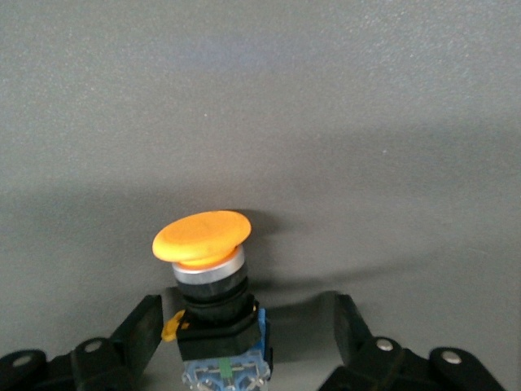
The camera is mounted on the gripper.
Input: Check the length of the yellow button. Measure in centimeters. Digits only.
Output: 4.0
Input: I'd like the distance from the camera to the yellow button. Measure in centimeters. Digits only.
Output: 12.3
